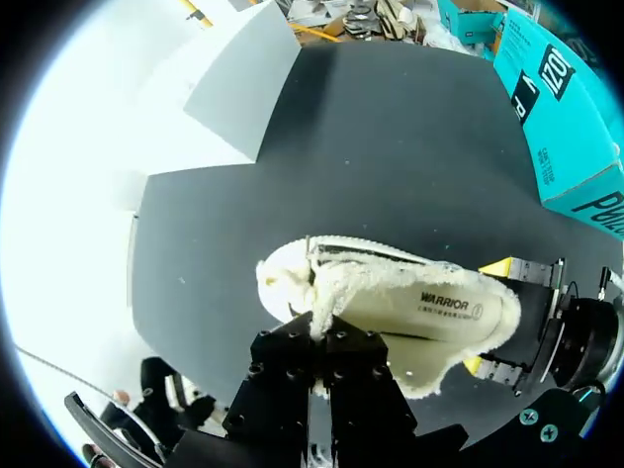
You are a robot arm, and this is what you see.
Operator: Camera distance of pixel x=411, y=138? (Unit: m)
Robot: Roughly 0.21 m.
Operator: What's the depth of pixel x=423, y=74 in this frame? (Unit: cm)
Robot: Somewhere near 22 cm.
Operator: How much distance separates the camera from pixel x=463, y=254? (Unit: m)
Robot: Around 0.18 m.
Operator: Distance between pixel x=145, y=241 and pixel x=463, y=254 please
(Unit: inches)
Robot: Straight line: 22 in.
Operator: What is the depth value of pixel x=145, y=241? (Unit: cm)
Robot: Depth: 36 cm.
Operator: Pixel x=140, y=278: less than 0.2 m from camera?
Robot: No.
